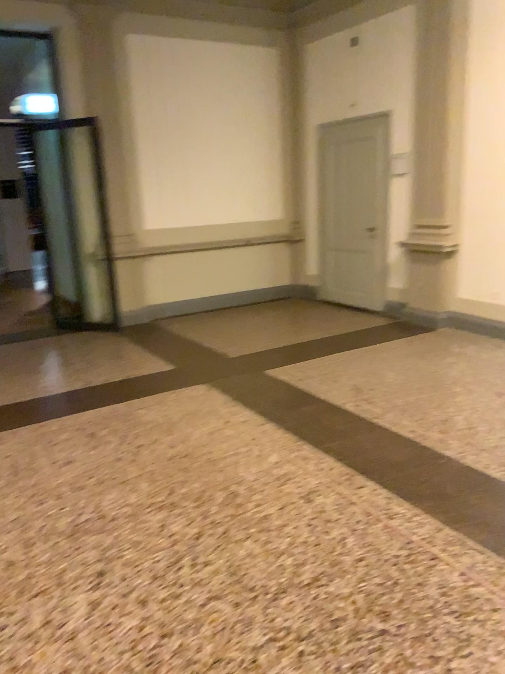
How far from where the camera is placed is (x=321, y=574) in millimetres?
2203

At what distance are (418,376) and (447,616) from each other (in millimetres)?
2581

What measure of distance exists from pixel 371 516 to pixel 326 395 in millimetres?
1551

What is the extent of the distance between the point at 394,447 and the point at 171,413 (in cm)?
152

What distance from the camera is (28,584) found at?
221 cm

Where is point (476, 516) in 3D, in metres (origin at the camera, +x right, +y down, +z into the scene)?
(1.02, 0.84, 2.53)

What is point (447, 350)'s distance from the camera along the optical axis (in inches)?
195

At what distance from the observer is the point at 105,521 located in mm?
2615

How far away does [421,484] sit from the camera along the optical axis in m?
2.81

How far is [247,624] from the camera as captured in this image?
1970 millimetres

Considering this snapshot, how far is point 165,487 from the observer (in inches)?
114

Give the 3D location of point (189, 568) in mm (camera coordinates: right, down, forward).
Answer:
(-251, 968, 2270)

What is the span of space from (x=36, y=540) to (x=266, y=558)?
103 cm

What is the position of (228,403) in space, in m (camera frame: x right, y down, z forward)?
(-0.16, 0.52, 3.99)

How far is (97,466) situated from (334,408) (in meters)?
1.61

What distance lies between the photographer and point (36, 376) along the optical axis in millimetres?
4691

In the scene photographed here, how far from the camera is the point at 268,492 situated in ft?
9.21

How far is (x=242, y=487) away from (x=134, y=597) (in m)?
0.87
